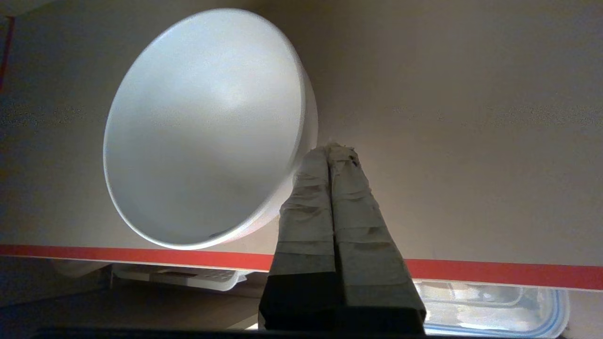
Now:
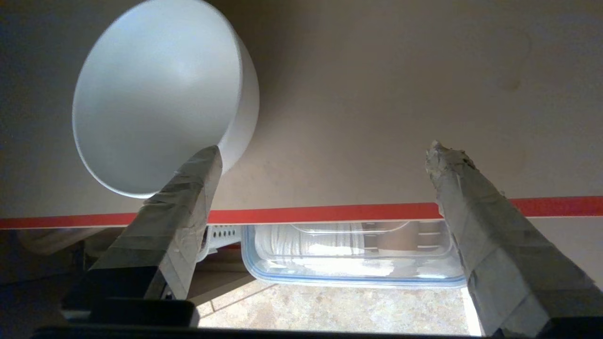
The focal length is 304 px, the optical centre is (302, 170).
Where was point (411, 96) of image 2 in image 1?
[500, 126]
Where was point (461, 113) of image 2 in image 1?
[572, 149]
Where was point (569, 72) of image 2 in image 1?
out of view
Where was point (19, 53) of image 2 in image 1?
[58, 74]
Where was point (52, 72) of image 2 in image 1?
[88, 93]
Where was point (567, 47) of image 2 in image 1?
out of view
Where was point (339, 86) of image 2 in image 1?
[407, 113]
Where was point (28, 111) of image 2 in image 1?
[62, 134]
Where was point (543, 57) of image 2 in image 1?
out of view
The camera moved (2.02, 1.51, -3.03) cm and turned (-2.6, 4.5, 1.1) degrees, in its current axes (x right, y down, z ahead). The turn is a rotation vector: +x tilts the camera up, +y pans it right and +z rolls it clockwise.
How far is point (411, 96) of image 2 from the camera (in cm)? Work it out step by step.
Same point in image 1: (500, 126)
Lens distortion: small
With the camera's turn undone = (500, 126) rotated by (2.6, -4.5, -1.1) degrees = (468, 111)
Parallax in x = 468 - 411 = 57 px
Pixels from centre = 468 - 302 = 166 px
Depth = (focal length * move right - pixels from centre * move ahead) / parallax = (304 * 2.02 - 166 * (-3.03)) / 57 = (614.08 - (-502.98)) / 57 = 1117.06 / 57 = 19.6 cm
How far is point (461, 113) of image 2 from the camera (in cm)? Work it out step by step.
Same point in image 1: (572, 149)
Lens distortion: small
With the camera's turn undone = (572, 149) rotated by (2.6, -4.5, -1.1) degrees = (532, 132)
Parallax in x = 532 - 461 = 71 px
Pixels from centre = 532 - 302 = 230 px
Depth = (focal length * move right - pixels from centre * move ahead) / parallax = (304 * 2.02 - 230 * (-3.03)) / 71 = (614.08 - (-696.9)) / 71 = 1310.98 / 71 = 18.5 cm
